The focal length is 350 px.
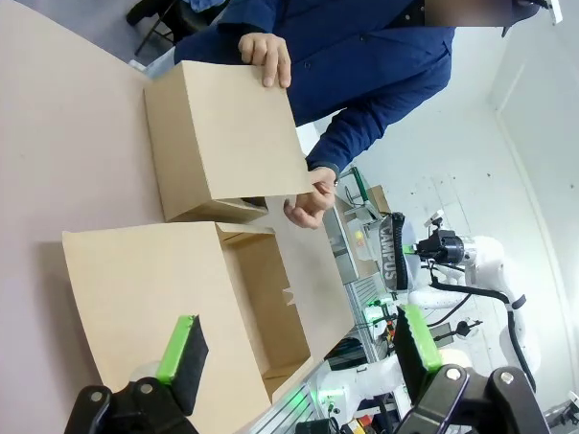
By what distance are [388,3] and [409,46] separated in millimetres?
107

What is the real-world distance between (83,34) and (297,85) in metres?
1.342

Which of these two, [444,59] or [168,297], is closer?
[168,297]

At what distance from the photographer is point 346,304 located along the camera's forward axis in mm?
1181

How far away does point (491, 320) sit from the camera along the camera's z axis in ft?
9.714

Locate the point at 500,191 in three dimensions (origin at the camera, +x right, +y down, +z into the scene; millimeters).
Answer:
(2226, -281, 3199)

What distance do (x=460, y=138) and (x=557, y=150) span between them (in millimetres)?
1118

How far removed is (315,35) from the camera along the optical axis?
2.143ft

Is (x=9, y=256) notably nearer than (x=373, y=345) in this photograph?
Yes

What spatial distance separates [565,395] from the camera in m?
2.524

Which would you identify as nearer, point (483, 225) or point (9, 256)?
point (9, 256)

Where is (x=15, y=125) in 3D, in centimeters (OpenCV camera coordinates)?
(-28.5, -9.7, 27.3)

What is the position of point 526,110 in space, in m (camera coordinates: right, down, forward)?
(2.402, -1.093, 2.842)

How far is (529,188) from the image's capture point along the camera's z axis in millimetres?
3077

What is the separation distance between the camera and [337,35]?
2.113ft

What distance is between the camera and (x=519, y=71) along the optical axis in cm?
272.7

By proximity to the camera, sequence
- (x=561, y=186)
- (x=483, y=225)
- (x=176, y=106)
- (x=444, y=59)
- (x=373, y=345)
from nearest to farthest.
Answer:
(x=176, y=106), (x=444, y=59), (x=373, y=345), (x=561, y=186), (x=483, y=225)

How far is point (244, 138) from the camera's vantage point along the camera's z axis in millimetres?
578

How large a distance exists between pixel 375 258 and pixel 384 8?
84.58 inches

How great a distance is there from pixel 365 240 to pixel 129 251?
7.487 ft

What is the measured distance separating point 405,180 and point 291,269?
3017 millimetres

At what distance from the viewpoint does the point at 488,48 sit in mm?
2657

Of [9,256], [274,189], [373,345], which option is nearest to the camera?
[9,256]
